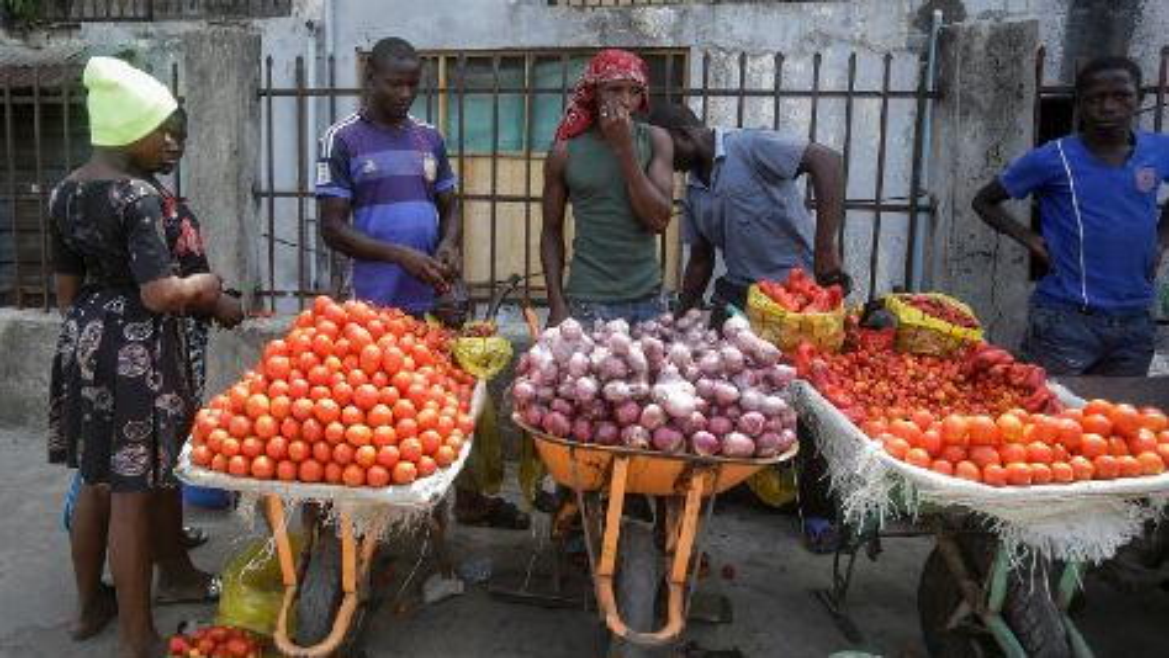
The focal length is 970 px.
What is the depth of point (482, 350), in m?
3.73
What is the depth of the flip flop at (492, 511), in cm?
487.9
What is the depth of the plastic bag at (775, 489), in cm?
443.4
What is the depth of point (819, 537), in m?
4.68
